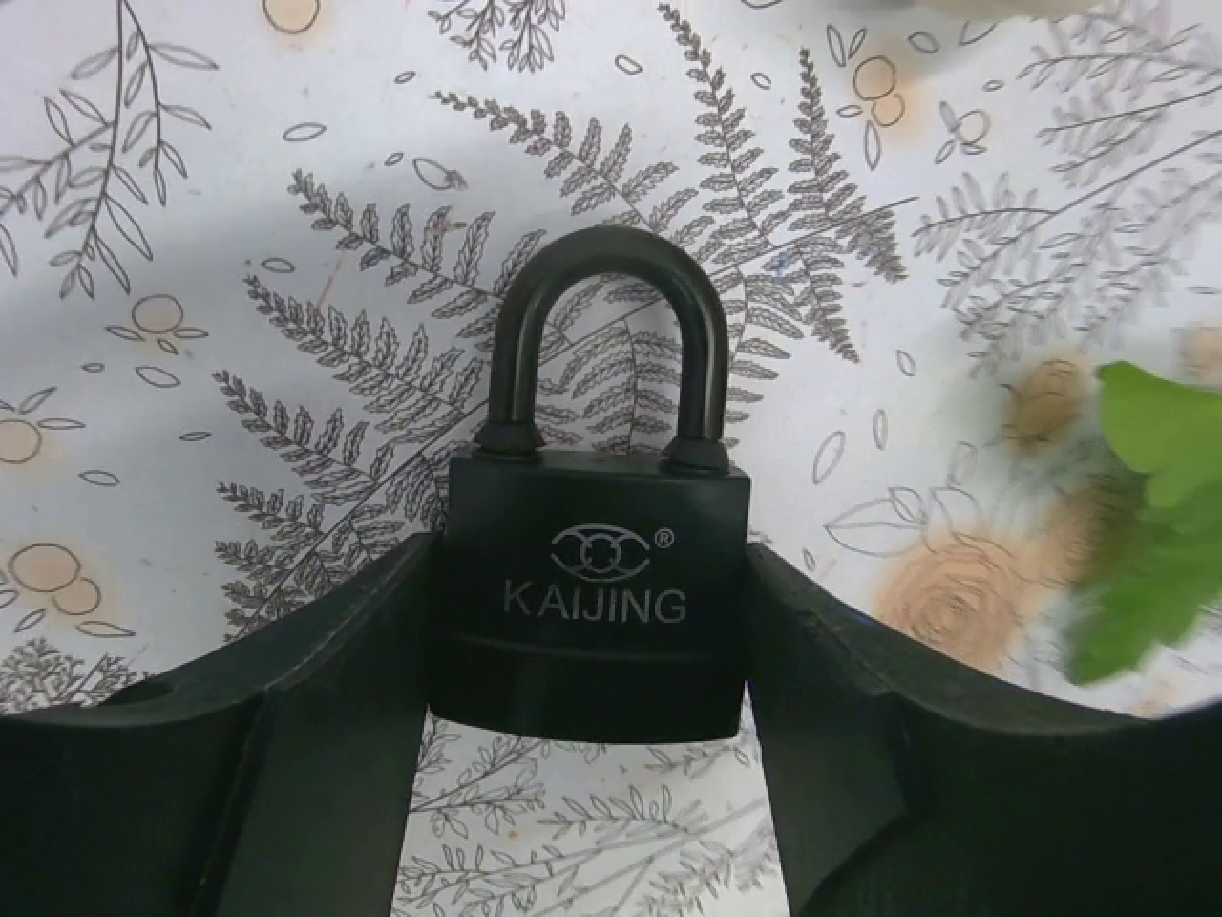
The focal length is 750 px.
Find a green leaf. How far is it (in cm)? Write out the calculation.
Location: (1159, 421)
Endpoints: (1159, 379), (1159, 507)
Apparent span = 507 - 379 = 128 px
Actual span ≈ 2.4 cm
Depth = focal length × actual span / apparent span = 750 × 2.4 / 128 = 14.1 cm
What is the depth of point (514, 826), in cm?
17.5
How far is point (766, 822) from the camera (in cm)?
19.1
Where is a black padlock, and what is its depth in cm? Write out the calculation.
Location: (587, 621)
Endpoints: (585, 740), (596, 228)
Apparent span = √((596 - 585)² + (740 - 228)²) = 512 px
Actual span ≈ 8.7 cm
Depth = focal length × actual span / apparent span = 750 × 8.7 / 512 = 12.7 cm
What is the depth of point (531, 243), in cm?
13.9
